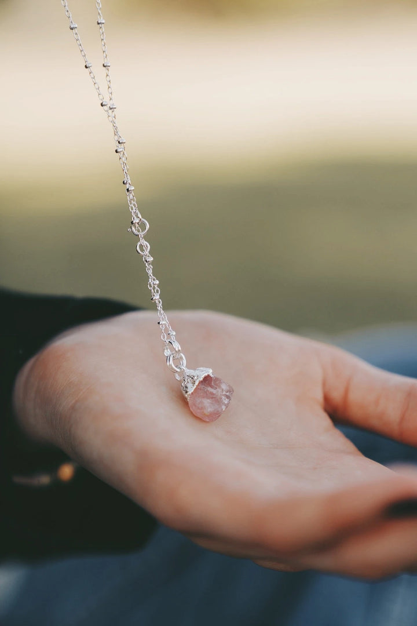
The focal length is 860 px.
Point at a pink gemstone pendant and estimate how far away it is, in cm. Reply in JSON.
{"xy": [205, 393], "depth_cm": 22.9}
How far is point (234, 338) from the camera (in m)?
0.28
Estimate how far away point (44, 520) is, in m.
0.26
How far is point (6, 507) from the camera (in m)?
0.26
